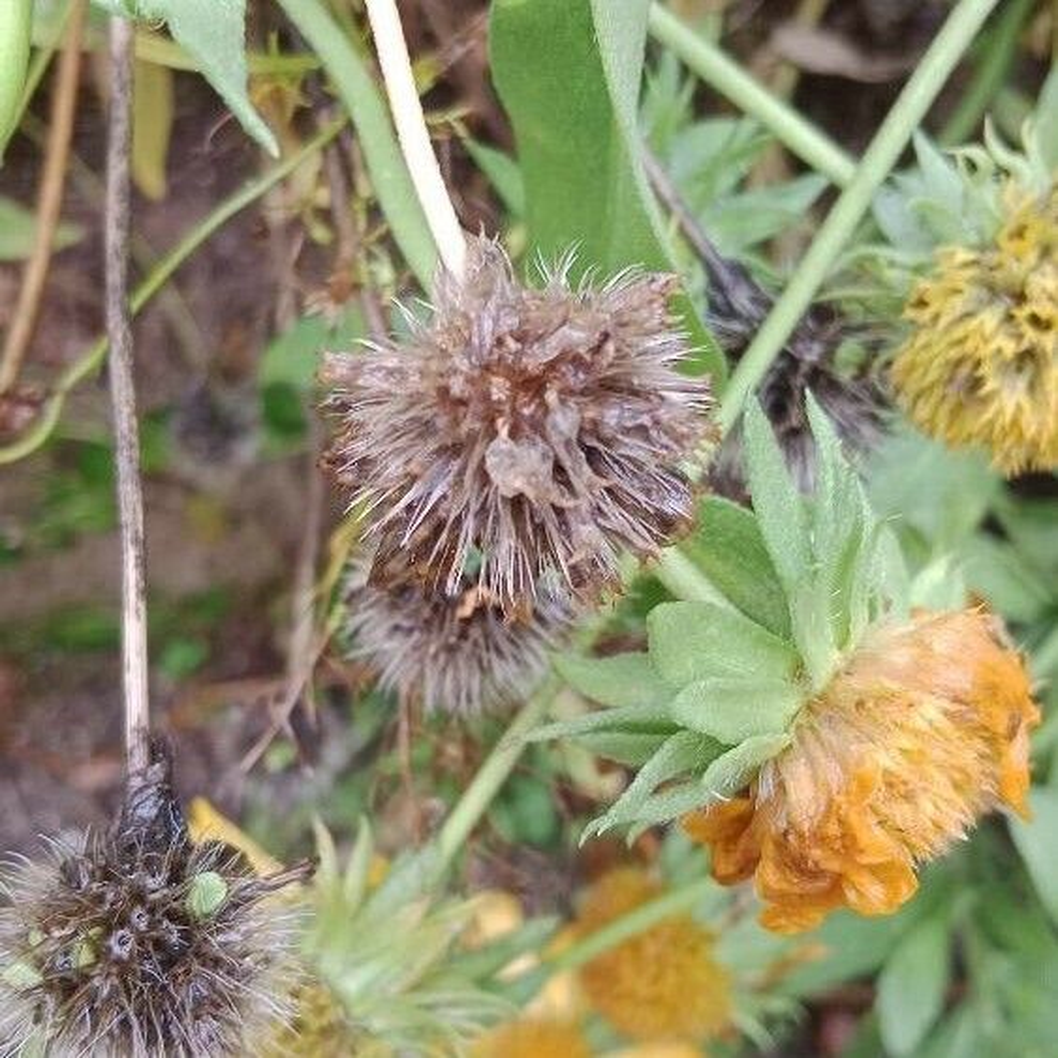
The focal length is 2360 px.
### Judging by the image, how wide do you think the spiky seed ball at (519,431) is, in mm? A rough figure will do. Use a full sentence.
The true width of the spiky seed ball at (519,431) is 23 mm.

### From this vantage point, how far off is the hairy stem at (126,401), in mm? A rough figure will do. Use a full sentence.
The hairy stem at (126,401) appears at a camera distance of 183 mm.

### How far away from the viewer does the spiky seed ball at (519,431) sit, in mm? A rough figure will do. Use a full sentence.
In camera coordinates, the spiky seed ball at (519,431) has a depth of 147 mm.

